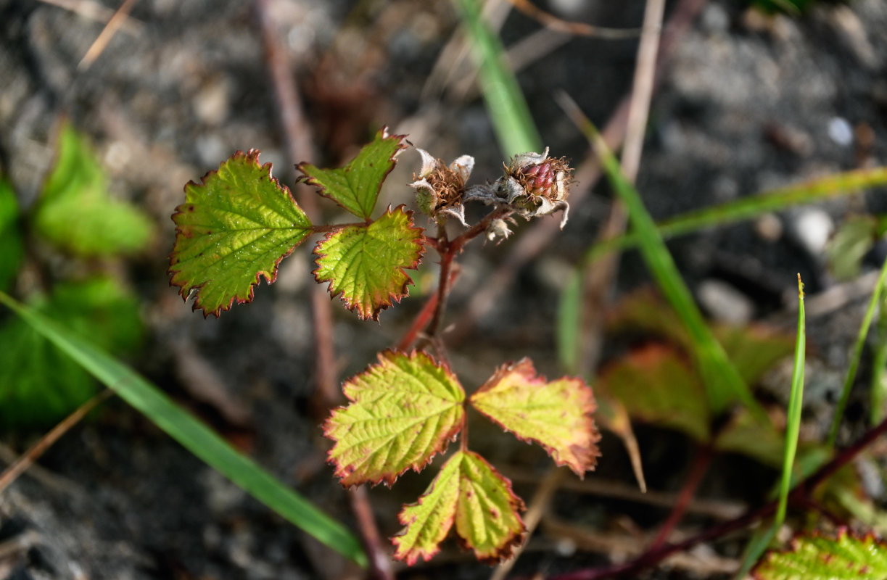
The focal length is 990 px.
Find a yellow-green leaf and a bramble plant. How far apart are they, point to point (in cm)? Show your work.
Yellow-green leaf: pixel (234, 233), depth ≈ 18.1 cm
Bramble plant: pixel (375, 281), depth ≈ 17.4 cm
Offset in the image plane ≈ 2.8 cm
Depth offset = 18.1 - 17.4 = 0.7 cm
Total distance = sqrt(offset in the image plane^2 + depth offset^2) = sqrt(2.8^2 + 0.7^2) = 2.9 cm
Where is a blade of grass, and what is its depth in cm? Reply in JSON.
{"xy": [679, 292], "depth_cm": 23.9}
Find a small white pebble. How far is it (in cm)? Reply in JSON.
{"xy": [724, 301], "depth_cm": 27.7}
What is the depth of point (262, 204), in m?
0.182
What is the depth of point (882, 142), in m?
0.295
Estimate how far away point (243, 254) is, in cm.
17.9
